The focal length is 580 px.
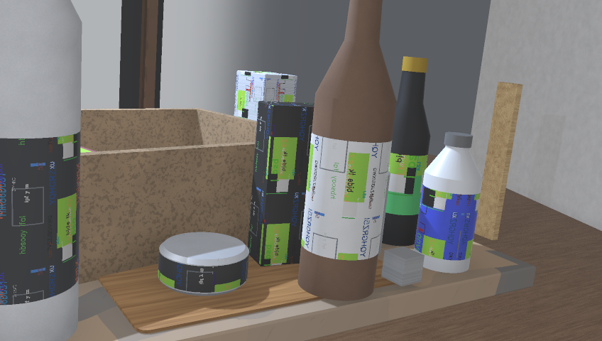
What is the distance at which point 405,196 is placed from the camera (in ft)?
2.34

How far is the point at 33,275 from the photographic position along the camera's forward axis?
1.315 ft

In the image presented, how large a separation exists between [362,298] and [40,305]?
28.1 centimetres

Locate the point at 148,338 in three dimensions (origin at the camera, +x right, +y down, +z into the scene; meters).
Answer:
(-0.117, 0.129, 0.449)

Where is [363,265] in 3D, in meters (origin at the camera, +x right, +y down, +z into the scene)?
(0.058, 0.088, 0.542)

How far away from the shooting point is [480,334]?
2.24 meters

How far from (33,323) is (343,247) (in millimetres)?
261

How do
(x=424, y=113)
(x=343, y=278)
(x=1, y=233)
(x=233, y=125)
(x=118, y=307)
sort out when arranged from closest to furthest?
(x=1, y=233)
(x=118, y=307)
(x=343, y=278)
(x=424, y=113)
(x=233, y=125)

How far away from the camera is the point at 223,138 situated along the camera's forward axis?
35.10 inches

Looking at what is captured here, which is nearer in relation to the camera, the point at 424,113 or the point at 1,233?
the point at 1,233

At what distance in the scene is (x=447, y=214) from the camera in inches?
25.03

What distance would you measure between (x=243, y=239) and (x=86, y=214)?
0.20m

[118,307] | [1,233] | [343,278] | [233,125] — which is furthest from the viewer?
[233,125]

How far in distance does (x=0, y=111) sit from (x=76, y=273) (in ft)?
0.45

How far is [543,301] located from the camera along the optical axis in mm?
2627

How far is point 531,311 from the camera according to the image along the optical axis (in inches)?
98.67

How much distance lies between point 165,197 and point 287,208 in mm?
125

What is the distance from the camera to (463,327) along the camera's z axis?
229.2 cm

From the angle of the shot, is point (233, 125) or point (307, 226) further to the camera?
point (233, 125)

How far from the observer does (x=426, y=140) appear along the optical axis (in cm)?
70.8

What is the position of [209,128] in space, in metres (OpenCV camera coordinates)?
(-0.145, -0.066, 0.916)

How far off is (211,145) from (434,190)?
0.25 m

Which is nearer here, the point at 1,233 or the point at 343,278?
the point at 1,233
